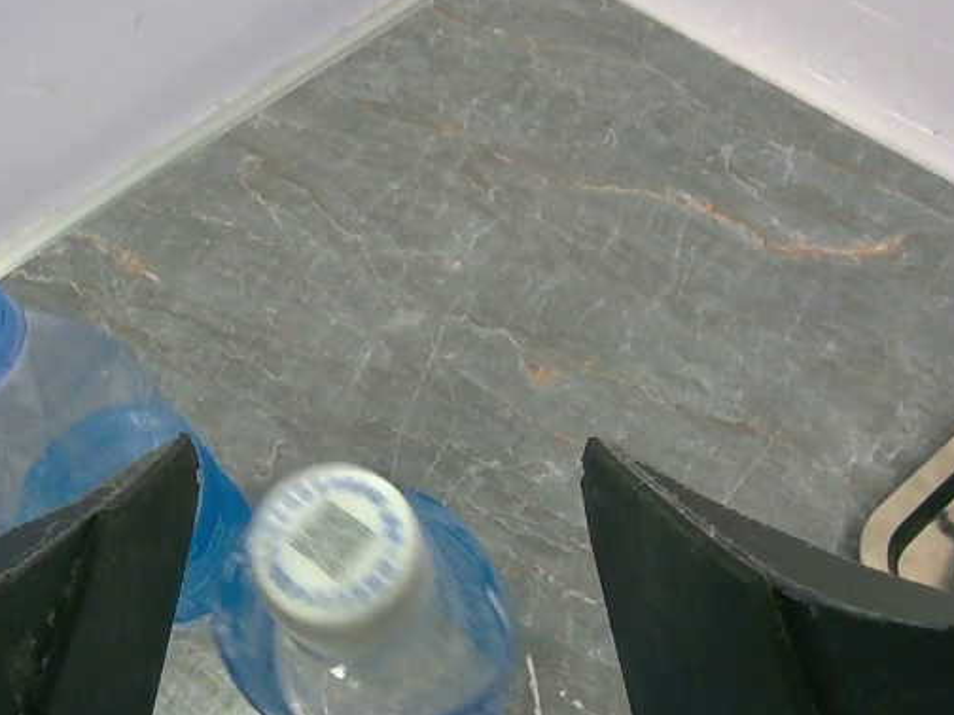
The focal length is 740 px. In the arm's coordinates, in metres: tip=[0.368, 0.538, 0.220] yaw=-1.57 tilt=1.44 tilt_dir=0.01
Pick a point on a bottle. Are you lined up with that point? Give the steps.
Bottle: at (27, 407)
Spot straight below the gripper: (412, 655)
Offset right in the image ≈ -0.082 m
Offset up in the image ≈ 0.017 m
Image right, in the arm's axes = (cos(yaw), sin(yaw)) = (cos(-1.57), sin(-1.57)) = (0.001, -1.000)
Image up, in the arm's axes = (-sin(yaw), cos(yaw)) = (1.000, 0.001)
Move = offset right × image right + offset up × image up = -0.082 × (0.001, -1.000) + 0.017 × (1.000, 0.001) = (0.017, 0.082) m
Target = tip + move = (0.368, 0.538) + (0.017, 0.082) = (0.385, 0.620) m
Distance to move = √(0.017² + 0.082²) = 0.084 m
Lined up (within 0.02 m)? 0.084 ≥ 0.02, so no
